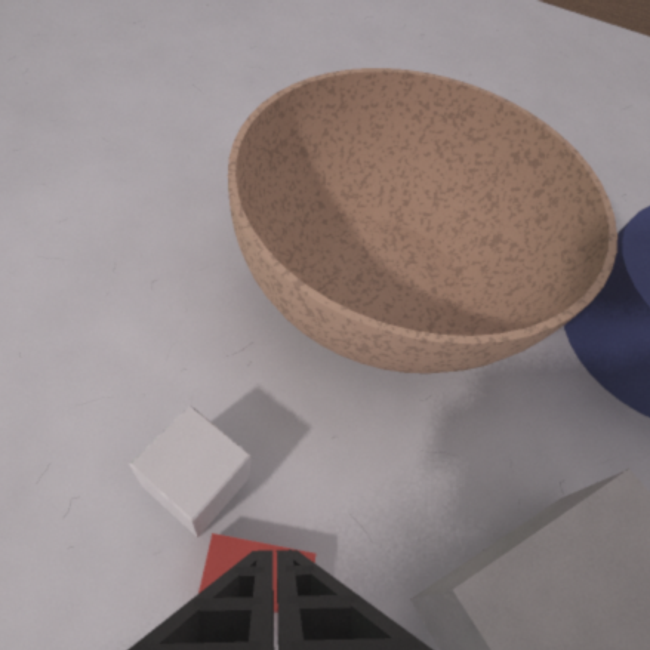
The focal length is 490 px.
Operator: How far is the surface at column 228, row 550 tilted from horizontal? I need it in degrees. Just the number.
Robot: 0
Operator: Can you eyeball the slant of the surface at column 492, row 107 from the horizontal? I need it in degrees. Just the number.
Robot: 87
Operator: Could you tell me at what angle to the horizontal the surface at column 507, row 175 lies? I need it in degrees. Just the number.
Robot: 70
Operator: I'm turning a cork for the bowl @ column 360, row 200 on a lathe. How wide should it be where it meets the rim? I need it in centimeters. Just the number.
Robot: 15.7
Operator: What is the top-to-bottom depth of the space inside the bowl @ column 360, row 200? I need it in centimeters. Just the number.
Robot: 6.6
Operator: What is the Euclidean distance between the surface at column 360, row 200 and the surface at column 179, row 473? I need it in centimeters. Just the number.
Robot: 19.0
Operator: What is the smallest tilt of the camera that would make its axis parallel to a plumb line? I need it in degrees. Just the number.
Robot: 35
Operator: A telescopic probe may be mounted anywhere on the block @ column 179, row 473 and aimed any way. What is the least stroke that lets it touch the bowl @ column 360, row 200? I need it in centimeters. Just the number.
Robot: 5.1
